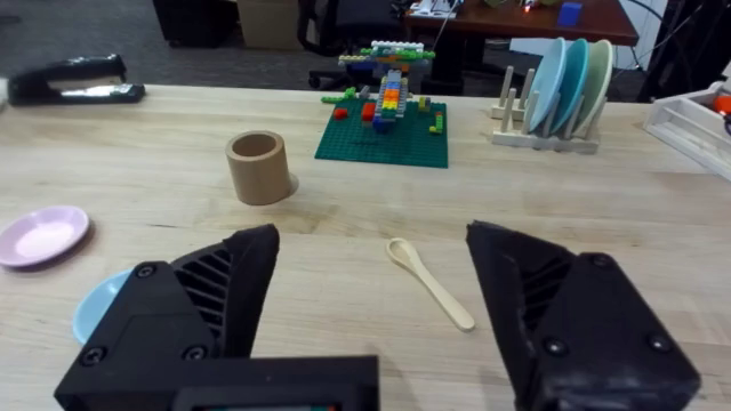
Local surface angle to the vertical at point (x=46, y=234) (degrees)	89
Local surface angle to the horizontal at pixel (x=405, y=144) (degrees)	1
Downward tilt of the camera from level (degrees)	41
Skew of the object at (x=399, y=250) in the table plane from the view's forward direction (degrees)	30
